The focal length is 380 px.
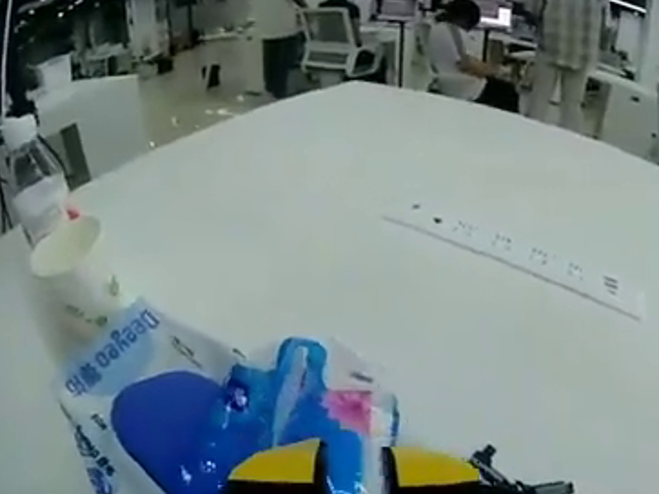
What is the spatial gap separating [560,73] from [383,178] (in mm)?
2397

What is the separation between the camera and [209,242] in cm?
38.2

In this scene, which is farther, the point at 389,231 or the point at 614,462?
the point at 389,231

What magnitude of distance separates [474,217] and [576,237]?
126 mm

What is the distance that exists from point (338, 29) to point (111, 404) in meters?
2.97

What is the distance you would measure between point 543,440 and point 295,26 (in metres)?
3.60

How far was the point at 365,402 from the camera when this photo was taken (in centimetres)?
20.0

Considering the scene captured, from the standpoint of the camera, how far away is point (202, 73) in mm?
4586

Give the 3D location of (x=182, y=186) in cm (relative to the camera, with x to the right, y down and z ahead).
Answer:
(-20.3, -8.6, 50.0)

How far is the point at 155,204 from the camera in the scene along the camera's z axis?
0.46m

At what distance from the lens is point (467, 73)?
223.9 cm

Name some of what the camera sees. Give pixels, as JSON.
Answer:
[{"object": "blue packet", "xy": [313, 433]}]

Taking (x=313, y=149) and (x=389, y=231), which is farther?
(x=313, y=149)

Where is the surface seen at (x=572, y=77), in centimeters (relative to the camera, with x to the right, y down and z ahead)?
(155.0, -115.8, 196.4)

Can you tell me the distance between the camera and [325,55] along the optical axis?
9.197 feet

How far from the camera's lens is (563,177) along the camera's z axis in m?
0.51

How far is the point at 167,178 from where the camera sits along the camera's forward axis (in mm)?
524

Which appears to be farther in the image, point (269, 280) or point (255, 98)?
point (255, 98)
